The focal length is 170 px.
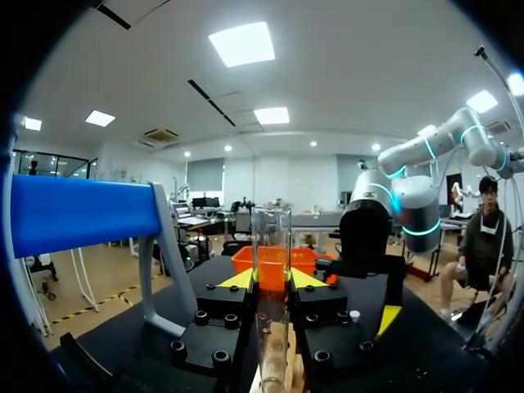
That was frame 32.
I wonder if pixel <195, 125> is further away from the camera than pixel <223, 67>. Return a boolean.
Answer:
true
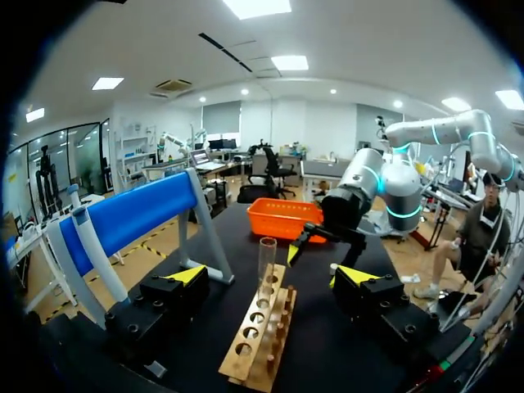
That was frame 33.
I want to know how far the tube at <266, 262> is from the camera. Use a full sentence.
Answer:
Looking through the camera, the tube at <266, 262> is about 21 cm away.
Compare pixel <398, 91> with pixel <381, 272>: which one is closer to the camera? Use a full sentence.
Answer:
Measured from the camera, the closer of pixel <398, 91> and pixel <381, 272> is pixel <381, 272>.
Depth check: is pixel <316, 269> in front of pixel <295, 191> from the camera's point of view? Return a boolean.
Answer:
true
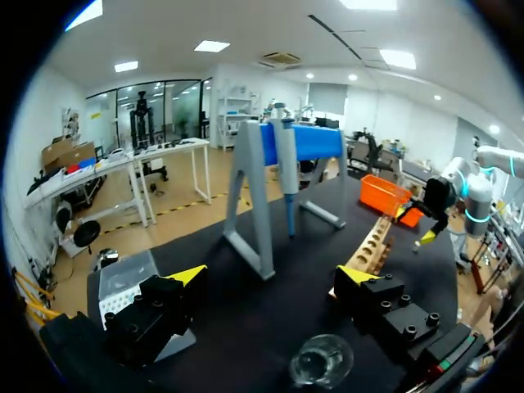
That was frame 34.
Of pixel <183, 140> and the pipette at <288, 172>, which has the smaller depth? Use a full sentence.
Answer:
For pixel <183, 140> versus the pipette at <288, 172>, closer to the camera is the pipette at <288, 172>.
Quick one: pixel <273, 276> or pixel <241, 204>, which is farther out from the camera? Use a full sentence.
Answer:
Of pixel <241, 204> and pixel <273, 276>, the camera is farther from pixel <241, 204>.
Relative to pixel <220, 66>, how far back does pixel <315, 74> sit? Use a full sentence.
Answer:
The depth of pixel <315, 74> exceeds that of pixel <220, 66> by 53 cm.
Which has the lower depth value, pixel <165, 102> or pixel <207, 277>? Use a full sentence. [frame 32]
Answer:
Looking at pixel <165, 102> and pixel <207, 277>, the camera sits closer to pixel <207, 277>.
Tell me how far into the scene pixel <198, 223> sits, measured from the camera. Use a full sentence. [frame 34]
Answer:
The range from the camera to pixel <198, 223> is 164 cm.
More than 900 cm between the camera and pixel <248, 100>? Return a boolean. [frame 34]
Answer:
false
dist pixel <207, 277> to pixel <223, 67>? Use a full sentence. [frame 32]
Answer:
The vector from pixel <207, 277> to pixel <223, 67> has a length of 222 cm.
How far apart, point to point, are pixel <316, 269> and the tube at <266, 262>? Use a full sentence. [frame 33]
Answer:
The segment joining pixel <316, 269> and the tube at <266, 262> has a length of 30 cm.
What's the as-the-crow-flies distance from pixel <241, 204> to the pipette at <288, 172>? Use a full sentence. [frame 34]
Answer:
A string stretched from pixel <241, 204> to the pipette at <288, 172> would measure 182 cm.
